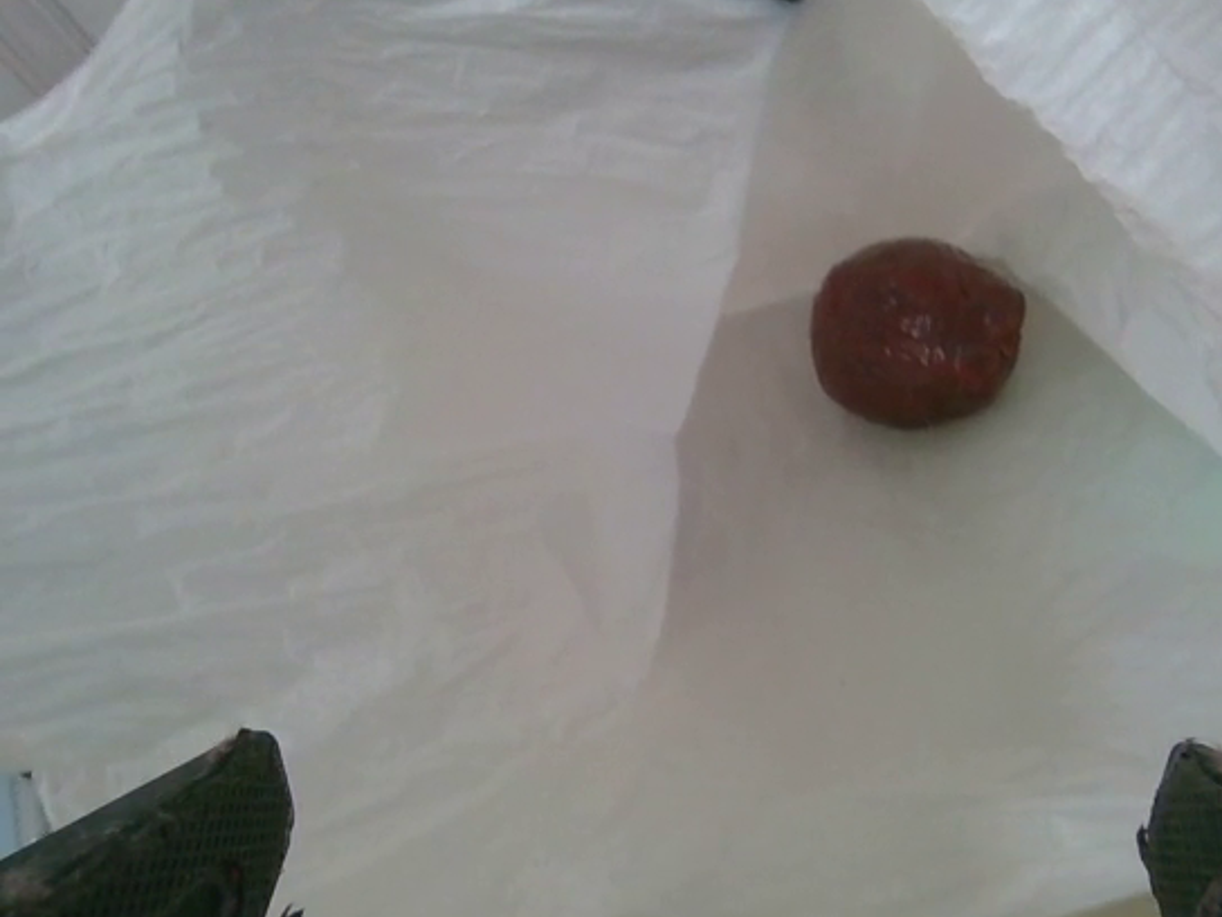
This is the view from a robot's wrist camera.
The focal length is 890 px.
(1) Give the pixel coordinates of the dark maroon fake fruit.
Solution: column 919, row 331
